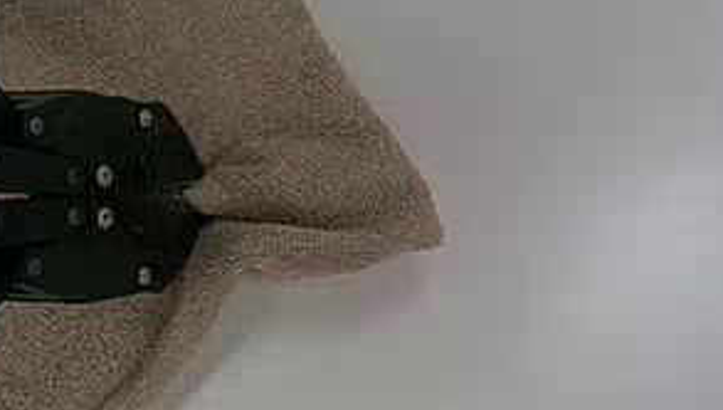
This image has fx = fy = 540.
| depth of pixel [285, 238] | 0.194m. |
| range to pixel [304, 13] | 0.210m. |
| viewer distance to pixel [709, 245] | 0.242m. |
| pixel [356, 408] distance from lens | 0.202m. |
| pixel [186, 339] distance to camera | 0.194m. |
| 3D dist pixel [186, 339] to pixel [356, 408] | 0.067m. |
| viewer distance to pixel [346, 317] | 0.203m. |
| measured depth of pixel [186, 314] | 0.193m. |
